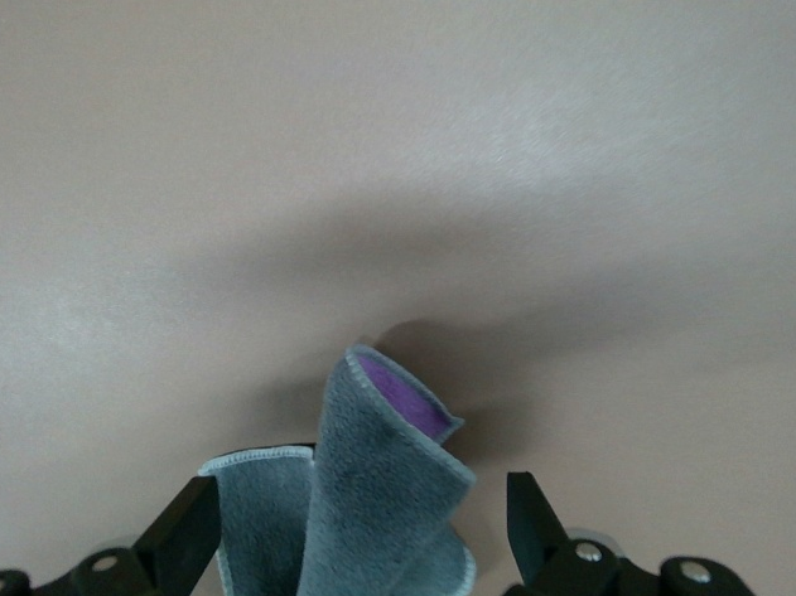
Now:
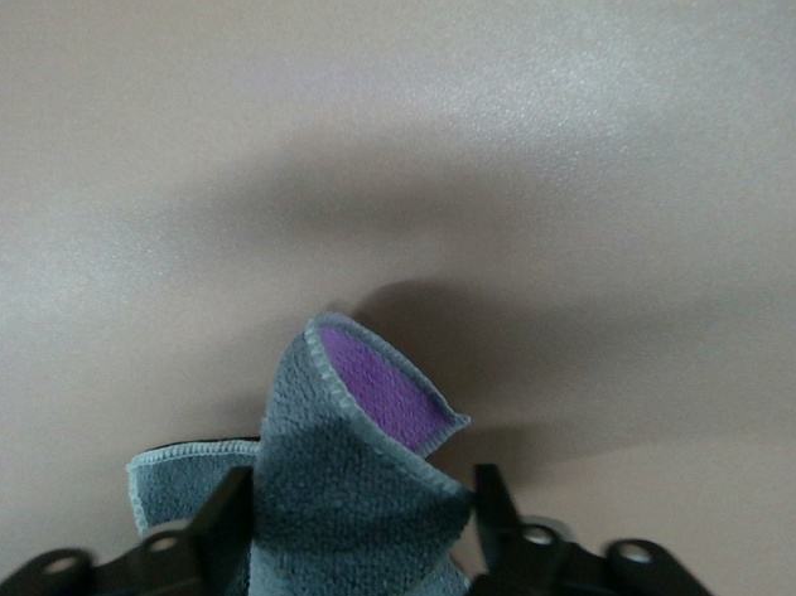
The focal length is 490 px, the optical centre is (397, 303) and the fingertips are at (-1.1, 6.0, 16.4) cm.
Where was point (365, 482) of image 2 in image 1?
[394, 456]
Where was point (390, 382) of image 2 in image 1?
[404, 396]
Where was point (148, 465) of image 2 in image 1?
[217, 468]
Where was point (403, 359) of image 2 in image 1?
[412, 378]
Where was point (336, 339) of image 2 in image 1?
[367, 359]
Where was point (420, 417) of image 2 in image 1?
[426, 422]
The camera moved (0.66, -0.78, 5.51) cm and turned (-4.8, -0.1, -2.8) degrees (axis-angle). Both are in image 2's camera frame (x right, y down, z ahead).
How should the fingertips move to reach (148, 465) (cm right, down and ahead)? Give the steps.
In image 1: (217, 468)
Lens distortion: small
With the camera's turn undone = (217, 468) rotated by (4.8, 0.1, 2.8) degrees = (215, 415)
Parallax in x = 215 − 148 = 67 px
Pixels from centre = 215 − 397 = -182 px
Depth = (focal length × move right − pixels from centre × move ahead) / parallax = (490 × 0.66 − (-182) × 5.51) / 67 = (323.4 − (-1002.82)) / 67 = 1326.22 / 67 = 19.8 cm
Right of the camera ≈ -10.3 cm
Down from the camera ≈ 6.6 cm
Offset = (right, down, depth) − fingertips = (-10.3, 6.6, 19.8) − (-1.1, 6.0, 16.4) = (-9.2, 0.6, 3.4) cm
Between the fingers? no
